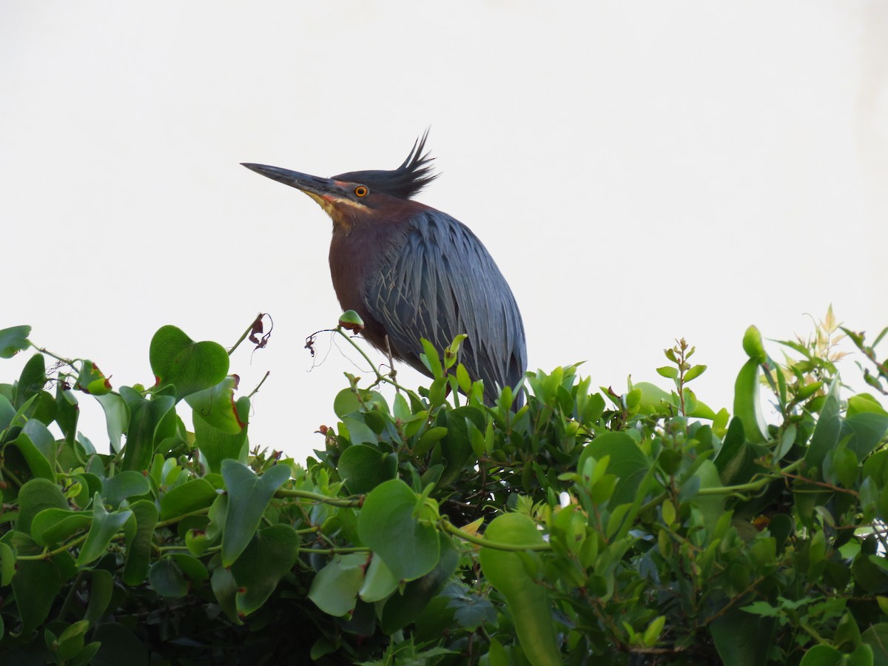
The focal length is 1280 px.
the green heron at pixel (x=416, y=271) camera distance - 81 centimetres
